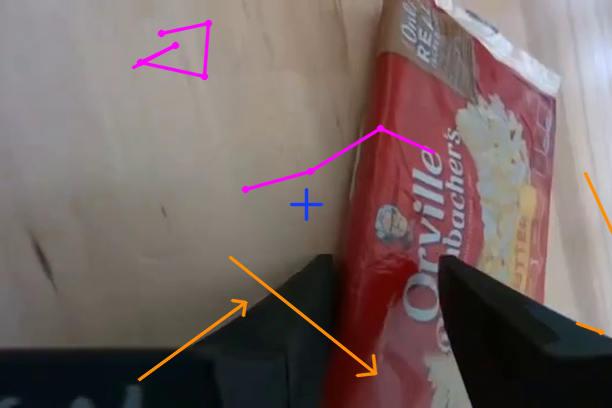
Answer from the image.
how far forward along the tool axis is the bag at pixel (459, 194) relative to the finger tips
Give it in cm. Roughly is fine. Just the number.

2

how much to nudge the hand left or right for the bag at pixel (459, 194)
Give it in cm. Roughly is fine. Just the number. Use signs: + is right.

2

